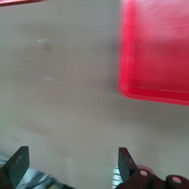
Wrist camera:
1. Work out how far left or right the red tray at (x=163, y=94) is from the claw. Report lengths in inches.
right: 8.8 inches
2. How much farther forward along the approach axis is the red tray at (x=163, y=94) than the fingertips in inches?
approximately 9.8 inches
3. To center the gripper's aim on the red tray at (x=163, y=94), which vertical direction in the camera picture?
up
